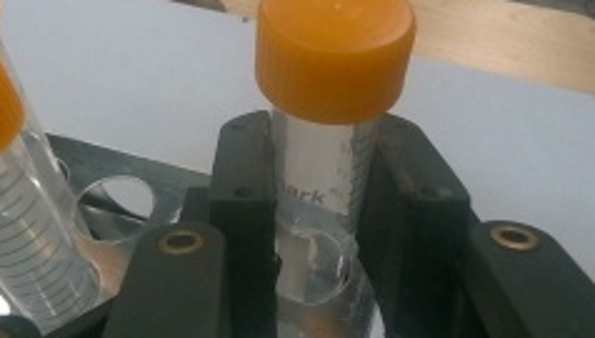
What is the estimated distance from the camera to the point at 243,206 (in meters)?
0.07

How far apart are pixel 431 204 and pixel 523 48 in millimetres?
278

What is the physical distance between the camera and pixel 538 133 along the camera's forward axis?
24.7cm

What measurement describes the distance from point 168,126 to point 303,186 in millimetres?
176

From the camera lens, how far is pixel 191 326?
5.9cm

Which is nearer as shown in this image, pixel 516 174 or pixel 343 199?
pixel 343 199

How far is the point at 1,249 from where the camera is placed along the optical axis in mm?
86

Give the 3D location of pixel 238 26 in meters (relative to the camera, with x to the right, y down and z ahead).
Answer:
(-0.032, -0.078, 0.294)

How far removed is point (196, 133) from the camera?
242mm

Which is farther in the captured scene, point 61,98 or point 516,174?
point 61,98

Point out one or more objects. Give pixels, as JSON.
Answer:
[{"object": "orange-capped clear plastic tube", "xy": [323, 128]}]

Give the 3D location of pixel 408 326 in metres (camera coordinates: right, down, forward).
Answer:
(0.017, 0.025, 0.085)

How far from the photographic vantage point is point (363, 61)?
2.37 inches

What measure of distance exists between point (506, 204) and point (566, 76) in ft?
0.40

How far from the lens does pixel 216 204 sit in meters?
0.08

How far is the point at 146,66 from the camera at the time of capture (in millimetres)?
271

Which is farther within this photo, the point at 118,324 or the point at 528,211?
the point at 528,211
